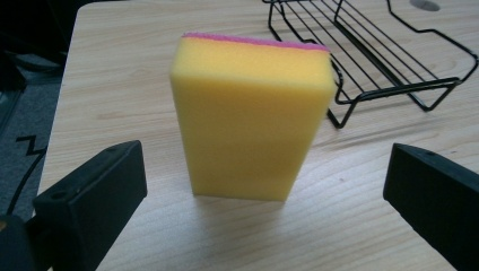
Planning a pinch grasp on the sponge at pixel column 253, row 86: how wide is it?
A. 3.5 centimetres
B. 26.4 centimetres
C. 6.8 centimetres
D. 13.4 centimetres
C
the depth at the sponge at pixel column 253, row 86?
A. 6.7 centimetres
B. 10.3 centimetres
B
